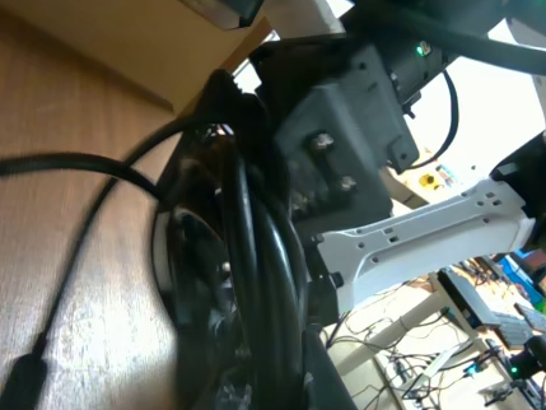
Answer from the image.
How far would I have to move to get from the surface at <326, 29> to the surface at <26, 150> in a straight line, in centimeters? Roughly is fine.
Looks like 41 cm.

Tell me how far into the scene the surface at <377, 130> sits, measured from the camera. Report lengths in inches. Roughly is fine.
Approximately 7 in.

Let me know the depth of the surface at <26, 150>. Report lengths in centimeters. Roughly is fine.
Somewhere near 47 cm.

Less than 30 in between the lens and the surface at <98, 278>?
Yep.

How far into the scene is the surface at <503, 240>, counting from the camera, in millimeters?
It's 381 mm away.

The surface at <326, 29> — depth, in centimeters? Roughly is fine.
The surface at <326, 29> sits about 20 cm away.

